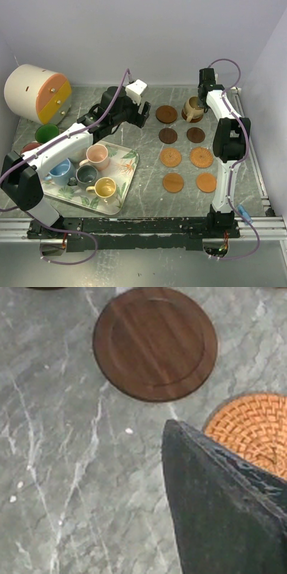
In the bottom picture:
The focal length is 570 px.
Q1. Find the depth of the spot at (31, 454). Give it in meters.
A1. around 0.391 m

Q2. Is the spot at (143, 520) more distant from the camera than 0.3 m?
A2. yes

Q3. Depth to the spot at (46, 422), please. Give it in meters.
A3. around 0.398 m

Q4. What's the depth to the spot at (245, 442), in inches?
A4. around 16.1 in

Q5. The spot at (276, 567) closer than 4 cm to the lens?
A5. no

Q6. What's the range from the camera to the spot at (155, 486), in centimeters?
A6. around 39.9 cm

